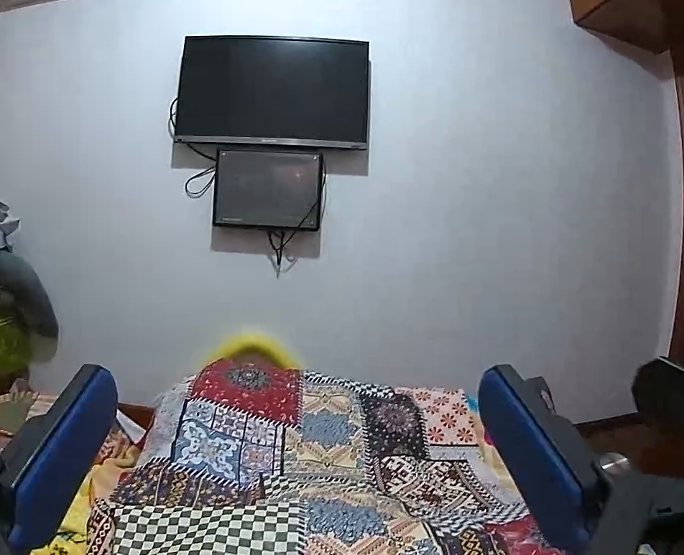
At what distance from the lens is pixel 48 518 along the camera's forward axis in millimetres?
71

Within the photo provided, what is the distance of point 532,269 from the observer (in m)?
1.80

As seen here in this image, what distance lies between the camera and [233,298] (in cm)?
168.6

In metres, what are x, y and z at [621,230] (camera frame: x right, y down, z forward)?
(1.374, -0.198, 1.841)

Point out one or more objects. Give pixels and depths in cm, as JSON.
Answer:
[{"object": "smaller screen", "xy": [269, 188], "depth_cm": 157.7}, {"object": "television", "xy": [274, 92], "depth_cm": 153.8}, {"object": "patchwork quilt", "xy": [225, 472], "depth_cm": 72.9}]

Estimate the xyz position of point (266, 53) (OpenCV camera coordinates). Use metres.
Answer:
(-0.275, -0.856, 1.516)

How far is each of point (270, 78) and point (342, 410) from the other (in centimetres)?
121.6

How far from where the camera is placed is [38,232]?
154.7cm

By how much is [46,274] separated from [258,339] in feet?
3.15

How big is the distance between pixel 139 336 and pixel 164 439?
3.351 feet

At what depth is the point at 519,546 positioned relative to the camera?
476mm

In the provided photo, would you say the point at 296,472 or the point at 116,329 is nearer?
the point at 296,472

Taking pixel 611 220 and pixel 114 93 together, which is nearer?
pixel 114 93

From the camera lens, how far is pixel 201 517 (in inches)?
20.23

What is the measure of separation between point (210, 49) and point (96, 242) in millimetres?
903

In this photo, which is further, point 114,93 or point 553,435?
point 114,93

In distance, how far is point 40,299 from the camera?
1.47 m

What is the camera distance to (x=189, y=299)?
5.466 feet
